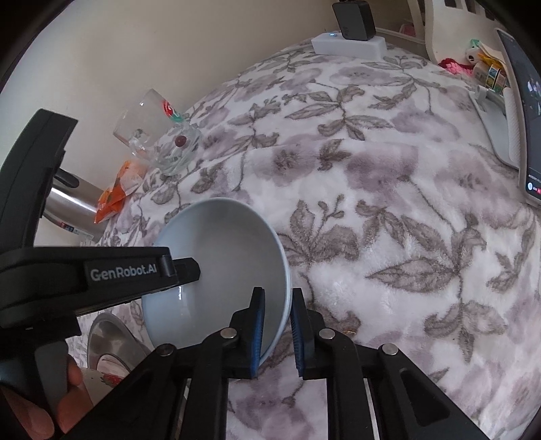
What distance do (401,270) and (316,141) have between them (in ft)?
0.429

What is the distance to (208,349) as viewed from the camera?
2.49 inches

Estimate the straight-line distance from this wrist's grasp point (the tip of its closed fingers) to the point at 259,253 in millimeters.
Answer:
29

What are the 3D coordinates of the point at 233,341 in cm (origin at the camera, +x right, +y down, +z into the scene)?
(-1.5, 3.8, 6.9)

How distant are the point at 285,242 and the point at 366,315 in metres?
0.079

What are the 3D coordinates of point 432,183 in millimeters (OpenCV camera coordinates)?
(118, -41, 118)

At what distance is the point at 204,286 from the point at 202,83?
0.433 meters

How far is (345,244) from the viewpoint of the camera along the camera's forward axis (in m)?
0.136

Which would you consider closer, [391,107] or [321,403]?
[321,403]

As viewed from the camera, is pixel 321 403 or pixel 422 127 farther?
pixel 422 127

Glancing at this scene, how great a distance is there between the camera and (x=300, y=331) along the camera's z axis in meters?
0.079

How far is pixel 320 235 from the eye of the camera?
0.146 metres

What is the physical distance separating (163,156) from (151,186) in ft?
0.250

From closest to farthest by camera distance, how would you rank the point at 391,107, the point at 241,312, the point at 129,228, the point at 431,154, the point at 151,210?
the point at 241,312
the point at 431,154
the point at 391,107
the point at 151,210
the point at 129,228

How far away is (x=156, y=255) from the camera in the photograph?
0.261 ft

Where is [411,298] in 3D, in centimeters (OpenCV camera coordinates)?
(8.5, 3.7, 10.5)

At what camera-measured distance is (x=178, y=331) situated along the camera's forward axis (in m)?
0.131

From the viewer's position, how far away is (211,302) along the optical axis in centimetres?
14.5

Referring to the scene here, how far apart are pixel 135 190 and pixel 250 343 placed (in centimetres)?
37.1

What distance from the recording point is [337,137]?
6.62 inches

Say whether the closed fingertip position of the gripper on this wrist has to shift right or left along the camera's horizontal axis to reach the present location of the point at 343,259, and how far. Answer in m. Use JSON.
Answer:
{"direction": "right", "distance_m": 0.045}

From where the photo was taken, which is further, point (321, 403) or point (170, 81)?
point (170, 81)

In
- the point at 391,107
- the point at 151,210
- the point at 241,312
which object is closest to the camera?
the point at 241,312

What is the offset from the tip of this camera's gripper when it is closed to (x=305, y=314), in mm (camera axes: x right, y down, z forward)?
(13, -2, -40)

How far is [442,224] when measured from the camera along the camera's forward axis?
0.108m

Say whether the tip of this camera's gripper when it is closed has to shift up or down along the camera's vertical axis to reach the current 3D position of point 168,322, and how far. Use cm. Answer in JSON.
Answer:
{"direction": "down", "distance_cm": 2.6}

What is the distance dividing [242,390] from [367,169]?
0.202 m
